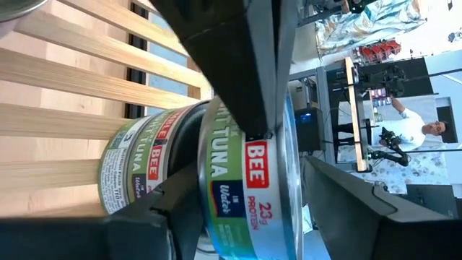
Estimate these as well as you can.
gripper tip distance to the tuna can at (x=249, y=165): 3.1 cm
